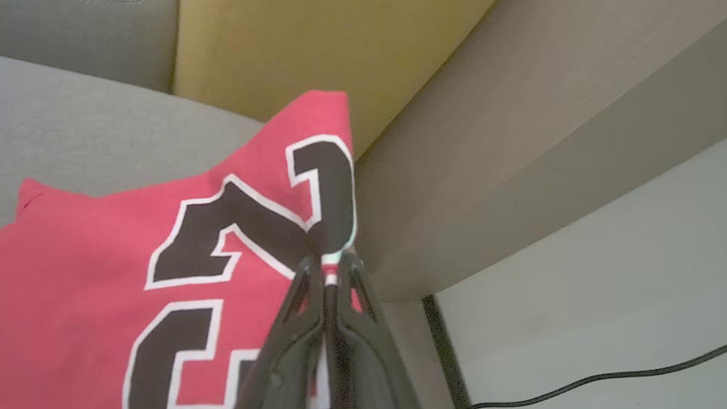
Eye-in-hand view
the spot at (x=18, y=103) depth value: 9.6in
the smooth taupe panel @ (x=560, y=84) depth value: 15.1in
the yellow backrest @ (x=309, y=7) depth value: 15.2in
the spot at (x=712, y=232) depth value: 18.1in
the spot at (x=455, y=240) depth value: 21.4in
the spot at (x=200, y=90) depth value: 17.9in
